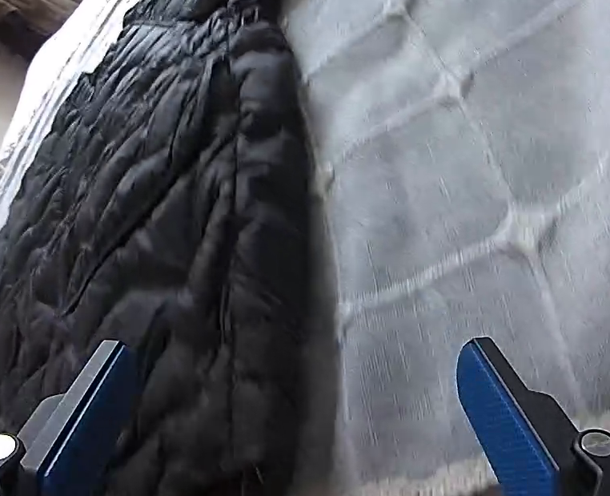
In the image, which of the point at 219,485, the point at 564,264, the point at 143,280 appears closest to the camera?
the point at 564,264

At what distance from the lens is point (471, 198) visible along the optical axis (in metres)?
0.161

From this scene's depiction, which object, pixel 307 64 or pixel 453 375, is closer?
pixel 453 375

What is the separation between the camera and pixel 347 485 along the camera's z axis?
0.490ft

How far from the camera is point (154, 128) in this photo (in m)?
0.286

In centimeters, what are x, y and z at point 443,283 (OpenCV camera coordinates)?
(4.5, 1.2, 15.8)

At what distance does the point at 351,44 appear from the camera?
0.242m

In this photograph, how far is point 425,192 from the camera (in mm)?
176

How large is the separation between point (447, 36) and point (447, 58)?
0.042 ft

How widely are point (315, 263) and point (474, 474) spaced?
0.350 ft

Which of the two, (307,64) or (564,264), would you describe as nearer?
(564,264)

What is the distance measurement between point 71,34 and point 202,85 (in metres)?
1.265

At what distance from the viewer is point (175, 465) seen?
17.6cm

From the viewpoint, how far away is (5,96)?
212.1 cm

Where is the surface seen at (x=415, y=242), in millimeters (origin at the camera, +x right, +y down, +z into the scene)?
(39, -2, 171)

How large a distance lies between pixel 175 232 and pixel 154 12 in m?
0.433

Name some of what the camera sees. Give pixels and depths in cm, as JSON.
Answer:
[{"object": "jacket", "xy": [153, 211], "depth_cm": 25.6}]

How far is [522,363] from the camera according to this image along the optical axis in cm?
12.8
